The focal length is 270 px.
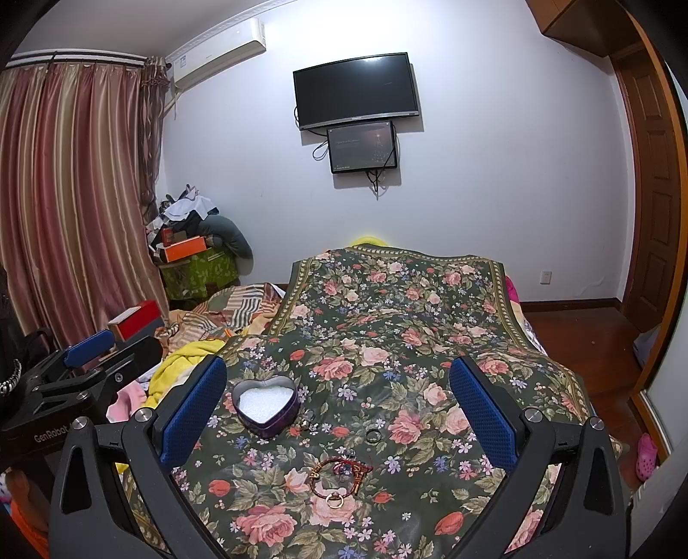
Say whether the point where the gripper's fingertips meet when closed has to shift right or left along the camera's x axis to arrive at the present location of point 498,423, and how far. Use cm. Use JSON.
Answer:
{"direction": "right", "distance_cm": 5.3}

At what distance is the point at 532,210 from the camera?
1.270m

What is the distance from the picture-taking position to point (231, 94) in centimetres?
147.8

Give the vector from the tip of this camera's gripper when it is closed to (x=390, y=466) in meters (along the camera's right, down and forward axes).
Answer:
(0.064, 0.178, 0.127)

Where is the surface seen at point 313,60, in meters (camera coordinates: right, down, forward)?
(-0.141, -1.456, 1.270)

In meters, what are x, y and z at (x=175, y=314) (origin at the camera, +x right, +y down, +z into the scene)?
(-0.722, 0.134, 1.040)

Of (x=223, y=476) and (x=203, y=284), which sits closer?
(x=223, y=476)

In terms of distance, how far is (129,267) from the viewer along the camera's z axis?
145.2 cm

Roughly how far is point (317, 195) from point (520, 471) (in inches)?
67.17

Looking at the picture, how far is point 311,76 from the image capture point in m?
1.269

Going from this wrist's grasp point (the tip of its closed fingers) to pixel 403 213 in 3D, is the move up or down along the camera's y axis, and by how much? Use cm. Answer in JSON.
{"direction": "up", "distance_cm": 46.6}

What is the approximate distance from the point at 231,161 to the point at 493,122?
5.808ft

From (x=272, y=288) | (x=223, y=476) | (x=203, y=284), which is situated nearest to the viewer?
(x=223, y=476)

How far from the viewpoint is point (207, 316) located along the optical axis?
3.525 feet

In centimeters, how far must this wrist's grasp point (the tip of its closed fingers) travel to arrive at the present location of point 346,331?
41.8

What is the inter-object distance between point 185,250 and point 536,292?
2347 mm

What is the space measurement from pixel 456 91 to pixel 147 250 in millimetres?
2296

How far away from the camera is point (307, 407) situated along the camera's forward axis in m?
0.367

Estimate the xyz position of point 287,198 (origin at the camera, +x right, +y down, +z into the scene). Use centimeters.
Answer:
(-31.8, -57.2, 168.3)

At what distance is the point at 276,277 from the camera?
192.9cm

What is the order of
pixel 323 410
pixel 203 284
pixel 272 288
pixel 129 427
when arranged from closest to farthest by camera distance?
1. pixel 129 427
2. pixel 323 410
3. pixel 272 288
4. pixel 203 284

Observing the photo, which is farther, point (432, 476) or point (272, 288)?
point (272, 288)

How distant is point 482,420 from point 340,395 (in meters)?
0.313

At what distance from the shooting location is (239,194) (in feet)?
5.761

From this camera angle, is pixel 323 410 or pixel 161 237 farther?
pixel 161 237

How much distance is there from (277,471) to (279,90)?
1.928 metres

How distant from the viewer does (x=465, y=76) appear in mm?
1079
